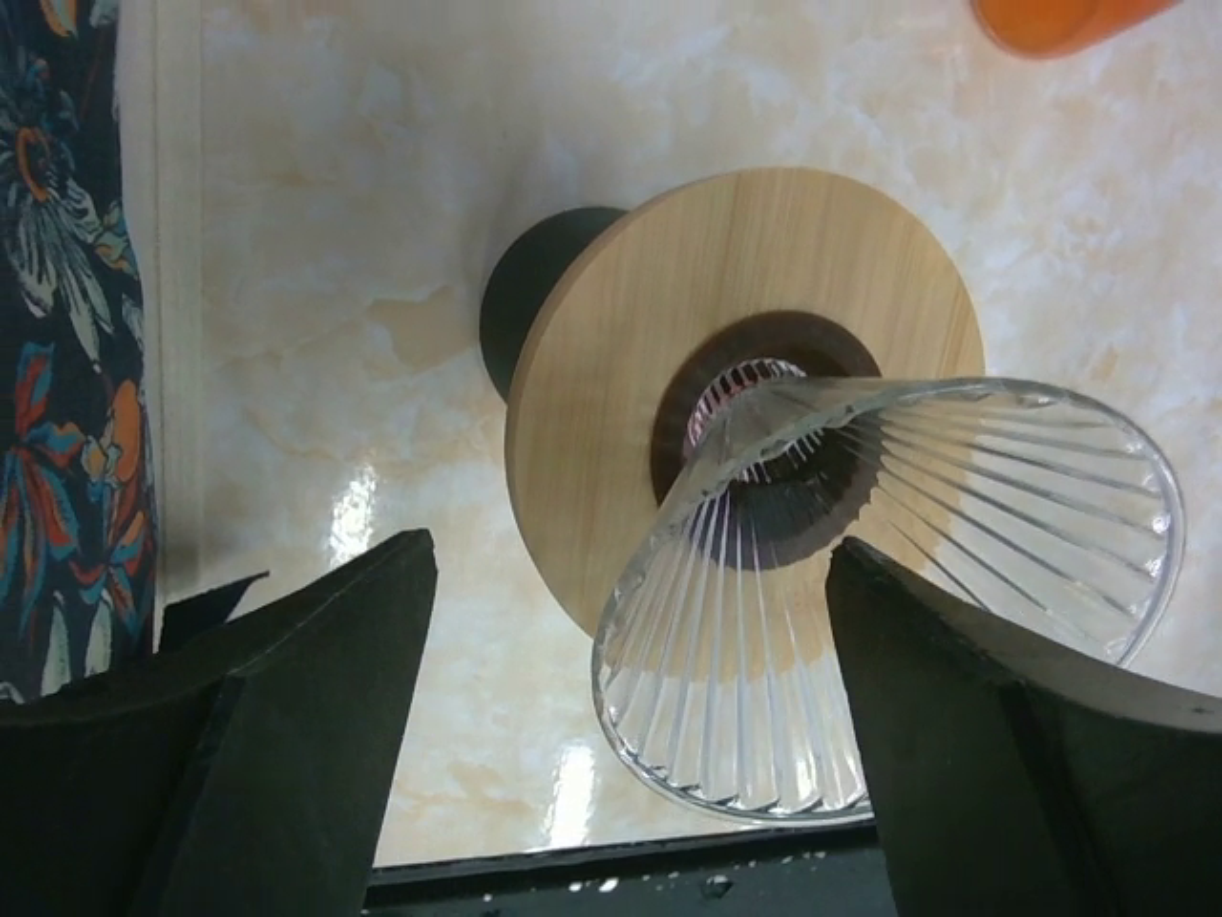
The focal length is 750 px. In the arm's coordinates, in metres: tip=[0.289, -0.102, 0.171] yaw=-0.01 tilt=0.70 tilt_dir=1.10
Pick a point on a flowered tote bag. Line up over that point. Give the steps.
Flowered tote bag: at (58, 346)
Where the gripper would land: (605, 534)
Error right in the image ≈ -0.105 m
Error up in the image ≈ 0.041 m
Image right, in the arm's axes = (cos(yaw), sin(yaw)) = (cos(-0.01), sin(-0.01)) = (1.000, -0.010)
Image up, in the arm's axes = (-sin(yaw), cos(yaw)) = (0.010, 1.000)
Move = error right × image right + error up × image up = -0.105 × (1.000, -0.010) + 0.041 × (0.010, 1.000) = (-0.105, 0.042) m
New position = tip + move = (0.289, -0.102) + (-0.105, 0.042) = (0.184, -0.060) m
Length of the move = √((-0.105)² + 0.042²) = 0.113 m
Lined up to begin with (within 0.02 m)? 0.113 ≥ 0.02, so no
